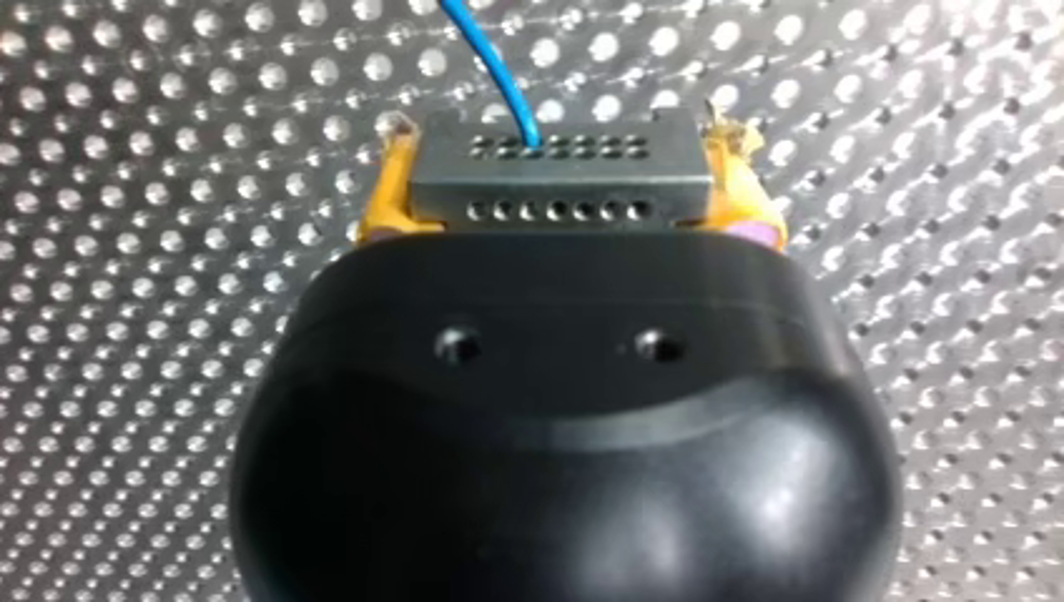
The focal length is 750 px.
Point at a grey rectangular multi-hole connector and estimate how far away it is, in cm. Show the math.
Position in the image: (616, 176)
Opposite edges: (415, 170), (708, 170)
Span in pixels = 708 − 415 = 293 px
True span ≈ 4.8 cm
Depth = focal length × true span / span in pixels = 750 × 4.8 / 293 = 12.3 cm
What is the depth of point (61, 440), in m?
0.370
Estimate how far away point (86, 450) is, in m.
0.370
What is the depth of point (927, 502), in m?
0.320
